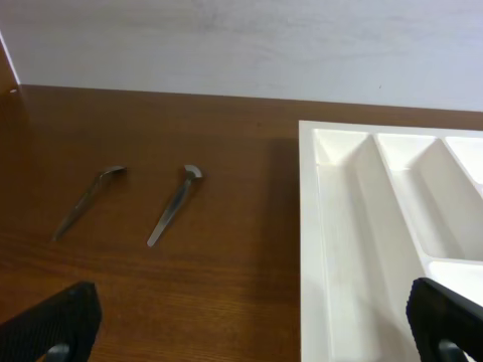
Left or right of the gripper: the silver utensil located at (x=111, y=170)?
That's left.

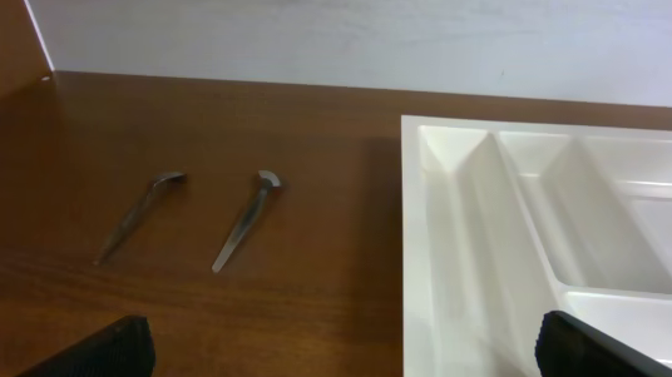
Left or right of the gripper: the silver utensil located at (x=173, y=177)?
That's left.

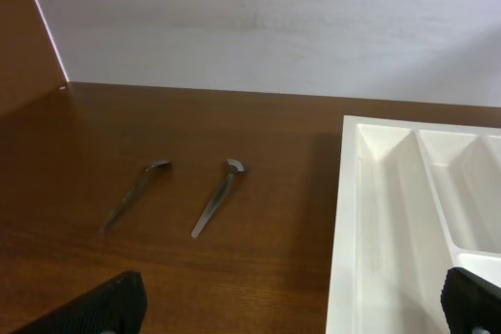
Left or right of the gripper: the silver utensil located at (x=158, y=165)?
That's left.

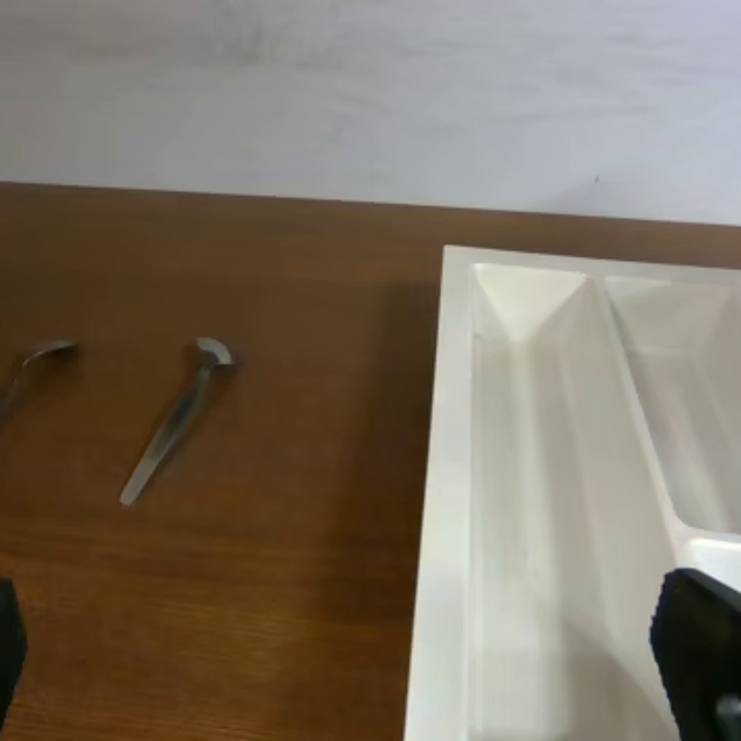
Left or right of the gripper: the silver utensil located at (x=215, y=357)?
That's left.

